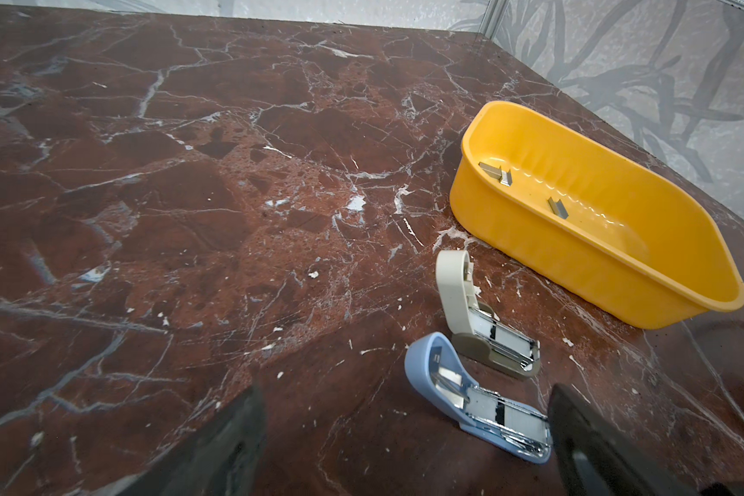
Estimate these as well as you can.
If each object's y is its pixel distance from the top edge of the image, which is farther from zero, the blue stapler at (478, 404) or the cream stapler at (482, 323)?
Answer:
The blue stapler
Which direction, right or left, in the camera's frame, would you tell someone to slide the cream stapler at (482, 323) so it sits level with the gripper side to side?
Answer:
Left
